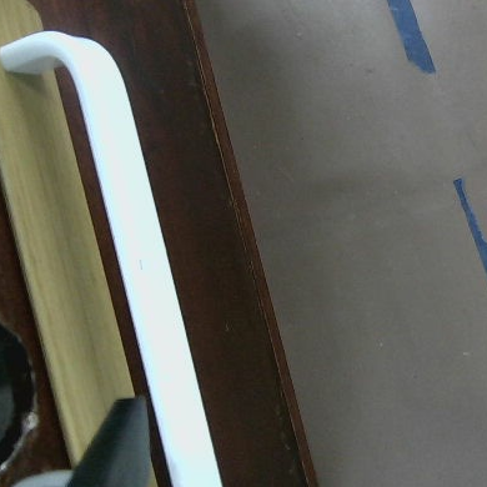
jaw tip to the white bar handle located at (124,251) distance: 7.0 cm
